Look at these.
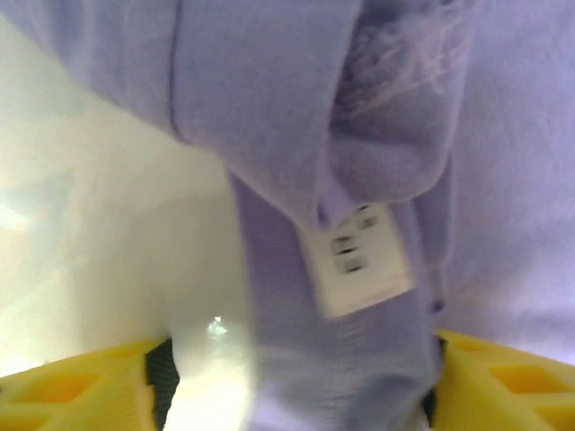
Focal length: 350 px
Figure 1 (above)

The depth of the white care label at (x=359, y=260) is 8 cm.
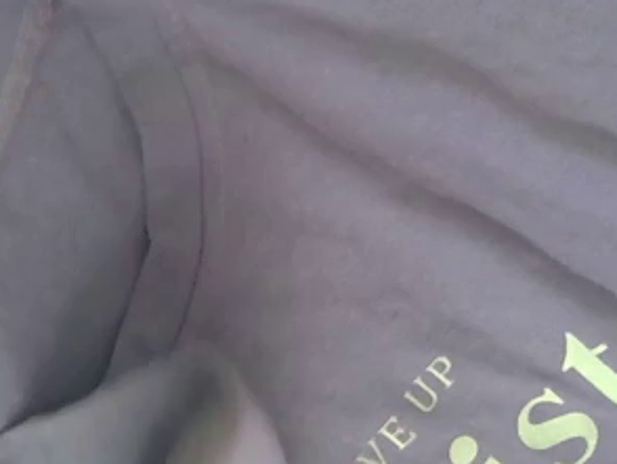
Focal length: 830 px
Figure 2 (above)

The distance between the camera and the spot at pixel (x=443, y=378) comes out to 27 cm.
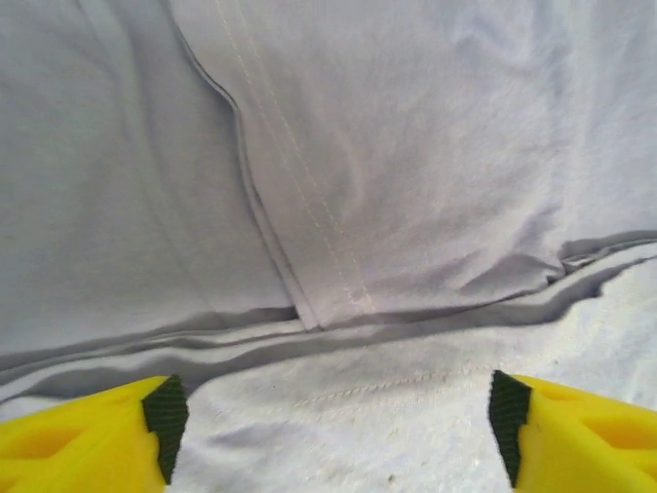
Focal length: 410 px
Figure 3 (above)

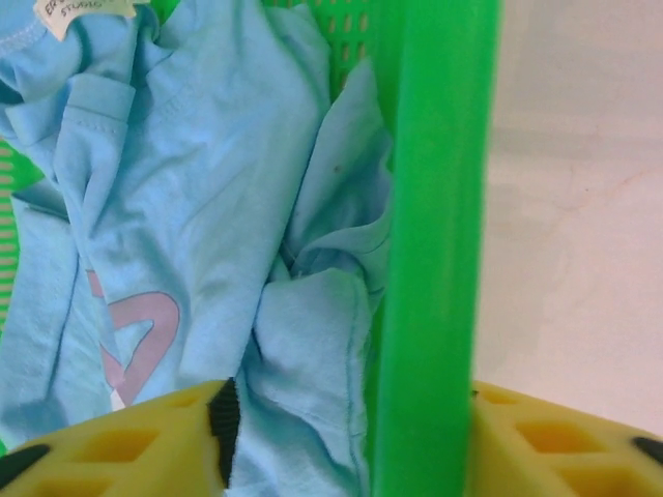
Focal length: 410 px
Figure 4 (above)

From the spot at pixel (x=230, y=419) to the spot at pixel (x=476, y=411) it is 5 cm.
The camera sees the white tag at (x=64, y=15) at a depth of 16 cm.
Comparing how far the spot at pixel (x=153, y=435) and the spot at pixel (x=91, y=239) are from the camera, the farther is the spot at pixel (x=91, y=239).
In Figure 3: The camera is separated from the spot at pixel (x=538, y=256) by 18 cm.
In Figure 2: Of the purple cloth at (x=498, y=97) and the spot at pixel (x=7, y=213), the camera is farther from the purple cloth at (x=498, y=97).
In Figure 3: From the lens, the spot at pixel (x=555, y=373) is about 19 cm away.
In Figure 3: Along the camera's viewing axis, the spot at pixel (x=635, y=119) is 19 cm out.
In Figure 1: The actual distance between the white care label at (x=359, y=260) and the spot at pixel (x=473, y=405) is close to 3 cm.
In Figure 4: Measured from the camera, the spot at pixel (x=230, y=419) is 9 cm away.
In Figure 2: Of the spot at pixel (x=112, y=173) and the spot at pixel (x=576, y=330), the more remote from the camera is the spot at pixel (x=576, y=330).
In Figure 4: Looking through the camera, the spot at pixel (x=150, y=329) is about 16 cm away.
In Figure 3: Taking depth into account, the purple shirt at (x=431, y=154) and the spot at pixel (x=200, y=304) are 11 cm apart.
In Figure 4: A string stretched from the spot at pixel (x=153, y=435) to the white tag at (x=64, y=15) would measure 17 cm.
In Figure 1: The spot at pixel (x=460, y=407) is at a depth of 7 cm.
